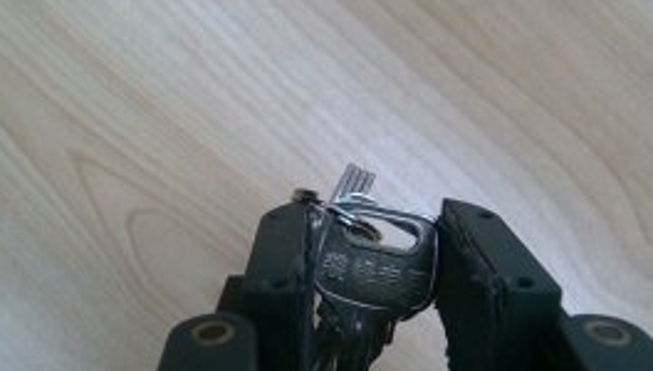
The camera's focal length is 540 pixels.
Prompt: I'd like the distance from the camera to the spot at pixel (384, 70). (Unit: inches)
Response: 8.1 in.

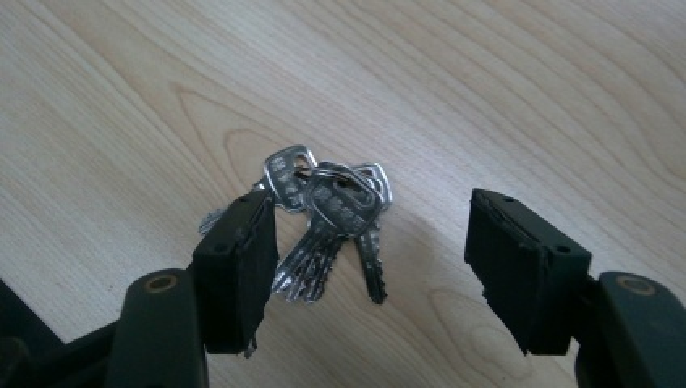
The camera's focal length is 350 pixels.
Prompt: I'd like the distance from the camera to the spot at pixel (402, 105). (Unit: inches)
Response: 5.6 in.

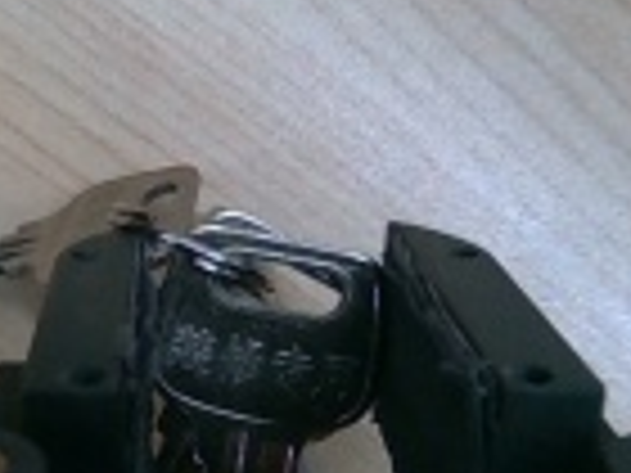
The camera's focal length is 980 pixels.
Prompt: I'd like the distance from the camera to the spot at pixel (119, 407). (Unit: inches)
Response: 2.9 in.

